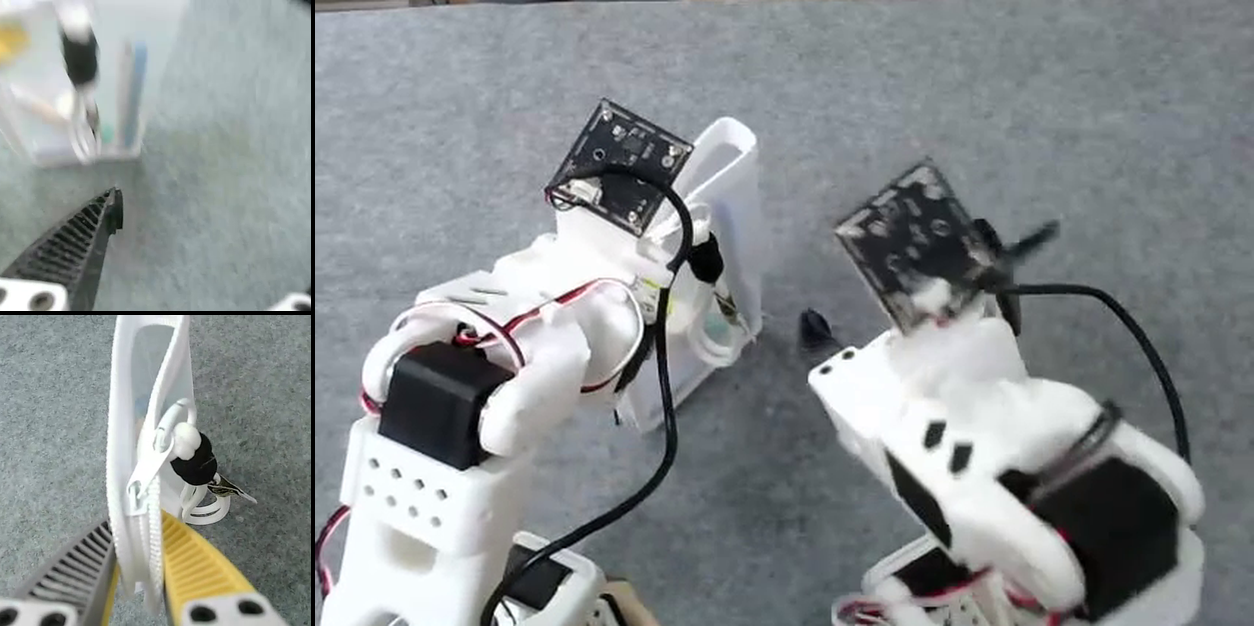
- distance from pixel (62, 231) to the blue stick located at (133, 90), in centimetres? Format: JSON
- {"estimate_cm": 14.3}
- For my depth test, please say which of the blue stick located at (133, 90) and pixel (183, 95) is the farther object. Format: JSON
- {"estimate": "pixel (183, 95)"}
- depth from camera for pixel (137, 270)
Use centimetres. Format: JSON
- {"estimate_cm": 29.6}
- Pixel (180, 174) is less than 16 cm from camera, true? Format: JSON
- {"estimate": false}
